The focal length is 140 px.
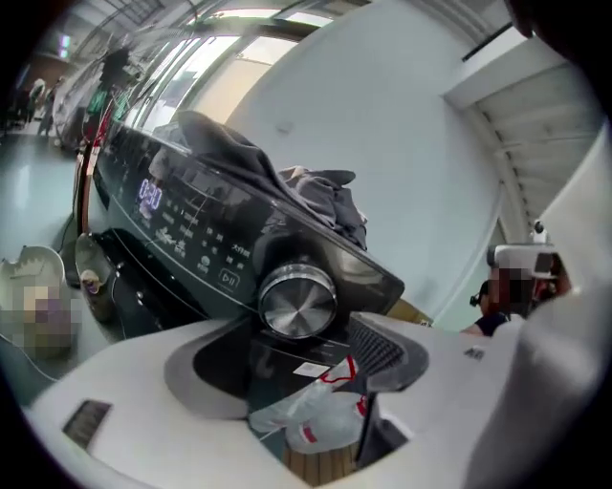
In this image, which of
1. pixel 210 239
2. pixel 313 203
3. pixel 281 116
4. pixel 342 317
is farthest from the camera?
pixel 281 116

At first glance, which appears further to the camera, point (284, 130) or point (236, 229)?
point (284, 130)

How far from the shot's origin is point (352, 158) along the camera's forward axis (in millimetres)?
757

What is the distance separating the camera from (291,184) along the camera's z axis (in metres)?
0.270

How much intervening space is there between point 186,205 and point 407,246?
43.33 inches

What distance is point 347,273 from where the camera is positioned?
4.86 inches

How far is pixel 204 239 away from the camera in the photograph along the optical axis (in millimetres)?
107

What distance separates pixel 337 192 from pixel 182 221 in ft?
0.829

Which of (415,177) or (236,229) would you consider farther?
(415,177)

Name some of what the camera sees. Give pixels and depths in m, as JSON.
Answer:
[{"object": "dial", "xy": [298, 301], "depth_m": 0.102}, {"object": "sloping control panel", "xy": [182, 224], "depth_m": 0.104}]

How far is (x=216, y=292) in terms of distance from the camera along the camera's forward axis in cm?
11.6

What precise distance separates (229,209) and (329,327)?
0.470 feet

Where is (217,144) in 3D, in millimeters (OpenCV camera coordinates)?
(-72, -82, 95)

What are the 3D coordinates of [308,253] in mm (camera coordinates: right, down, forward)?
(3, 8, 117)

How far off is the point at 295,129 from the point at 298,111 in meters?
0.134

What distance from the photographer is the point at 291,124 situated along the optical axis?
73.0 centimetres

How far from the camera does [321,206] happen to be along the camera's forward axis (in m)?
0.245

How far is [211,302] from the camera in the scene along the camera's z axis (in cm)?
11.8
